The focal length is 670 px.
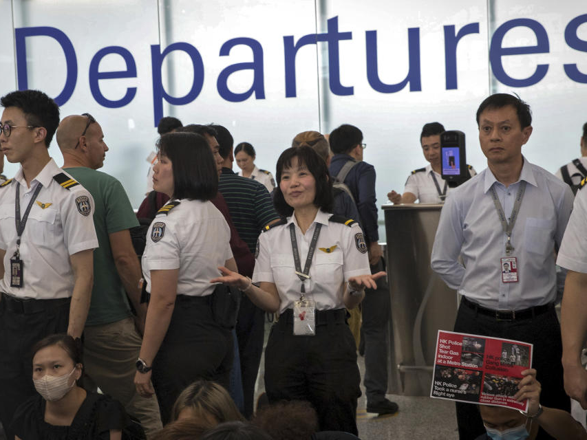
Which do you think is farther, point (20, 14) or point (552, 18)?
point (20, 14)

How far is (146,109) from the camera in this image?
821 cm

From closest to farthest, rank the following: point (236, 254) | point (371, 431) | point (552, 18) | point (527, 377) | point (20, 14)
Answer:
point (527, 377) < point (236, 254) < point (371, 431) < point (552, 18) < point (20, 14)

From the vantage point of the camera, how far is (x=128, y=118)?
8275mm

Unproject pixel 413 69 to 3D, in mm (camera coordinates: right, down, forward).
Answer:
(1343, -1684, 7445)

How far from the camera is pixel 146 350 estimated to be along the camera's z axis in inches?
94.8

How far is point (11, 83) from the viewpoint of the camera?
337 inches

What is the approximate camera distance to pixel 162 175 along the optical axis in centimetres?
254

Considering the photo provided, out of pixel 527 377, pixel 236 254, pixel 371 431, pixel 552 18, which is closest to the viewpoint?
pixel 527 377

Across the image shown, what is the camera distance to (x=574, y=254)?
2.07 m

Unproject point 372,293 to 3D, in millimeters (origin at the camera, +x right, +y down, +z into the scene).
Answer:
(525, 490, 4432)

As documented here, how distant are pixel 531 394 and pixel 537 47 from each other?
6.00 metres

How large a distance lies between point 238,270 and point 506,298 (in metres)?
1.21

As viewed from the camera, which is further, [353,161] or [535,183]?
[353,161]

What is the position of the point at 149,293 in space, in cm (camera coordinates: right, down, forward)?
(-54, 28, 254)

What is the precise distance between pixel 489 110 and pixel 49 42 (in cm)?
719

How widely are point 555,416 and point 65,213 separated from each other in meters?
1.88

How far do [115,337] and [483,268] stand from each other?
1.55 metres

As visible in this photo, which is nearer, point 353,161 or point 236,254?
point 236,254

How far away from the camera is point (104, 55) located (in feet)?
27.1

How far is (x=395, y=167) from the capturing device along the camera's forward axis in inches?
301

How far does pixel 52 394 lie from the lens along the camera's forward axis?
7.94 ft

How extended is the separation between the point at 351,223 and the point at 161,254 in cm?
74
